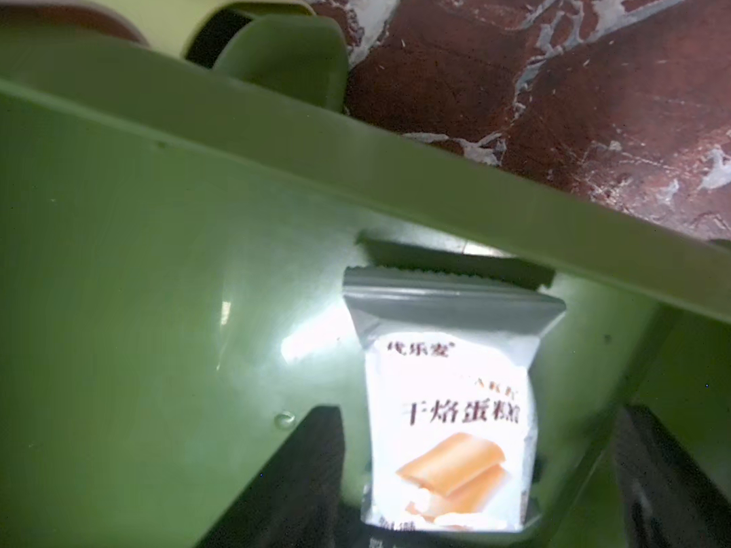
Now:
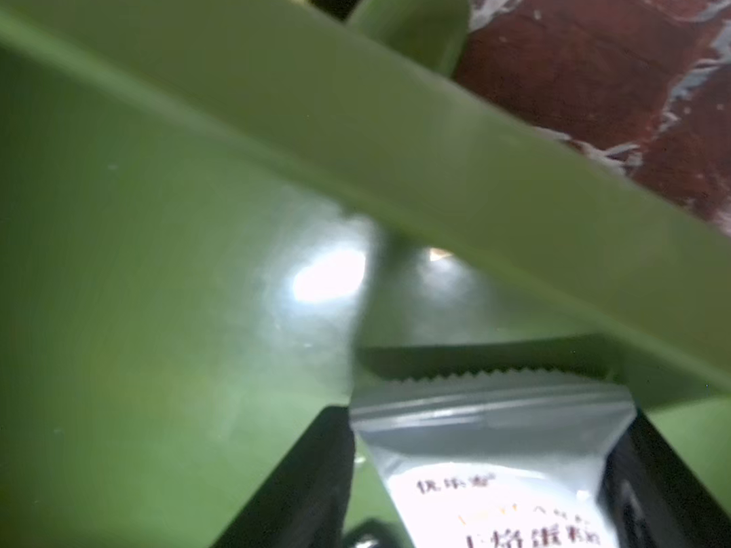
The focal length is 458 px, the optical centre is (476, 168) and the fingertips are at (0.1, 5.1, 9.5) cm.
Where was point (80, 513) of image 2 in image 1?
[59, 529]
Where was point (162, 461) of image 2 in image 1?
[142, 449]
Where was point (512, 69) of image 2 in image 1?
[393, 89]
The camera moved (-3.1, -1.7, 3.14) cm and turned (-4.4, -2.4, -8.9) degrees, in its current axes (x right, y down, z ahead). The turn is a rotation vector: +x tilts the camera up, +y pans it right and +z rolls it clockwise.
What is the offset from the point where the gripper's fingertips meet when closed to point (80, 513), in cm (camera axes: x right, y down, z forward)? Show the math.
Match in image 1: (59, 529)
Lens distortion: small
Without the rotation = (59, 529) rotated by (4.4, 2.4, 8.9) degrees = (68, 403)
Disparity in y = 403 − 513 = -110 px
Pixels from centre = 403 − 168 = 235 px
Depth = (focal length × move down − pixels from centre × move ahead) / disparity = (458 × (-1.7) − 235 × 3.14) / (-110) = (-778.6 − 737.9) / (-110) = -1516.5 / (-110) = 13.8 cm
Right of the camera ≈ -12.0 cm
Down from the camera ≈ 9.7 cm
From the fingertips = (right, down, depth) − fingertips = (-12.0, 9.7, 13.8) − (0.1, 5.1, 9.5) = (-12.1, 4.6, 4.3) cm
If I closed now, would that point be between the fingertips? no
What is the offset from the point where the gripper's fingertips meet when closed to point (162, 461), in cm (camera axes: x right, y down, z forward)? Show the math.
Match in image 1: (142, 449)
Lens distortion: small
Without the rotation = (142, 449) rotated by (4.4, 2.4, 8.9) degrees = (148, 346)
Disparity in y = 346 − 461 = -115 px
Pixels from centre = 346 − 168 = 178 px
Depth = (focal length × move down − pixels from centre × move ahead) / disparity = (458 × (-1.7) − 178 × 3.14) / (-115) = (-778.6 − 558.92) / (-115) = -1337.52 / (-115) = 11.6 cm
Right of the camera ≈ -7.9 cm
Down from the camera ≈ 6.9 cm
From the fingertips = (right, down, depth) − fingertips = (-7.9, 6.9, 11.6) − (0.1, 5.1, 9.5) = (-8.0, 1.8, 2.1) cm
If I closed now, would that point be between the fingertips? no
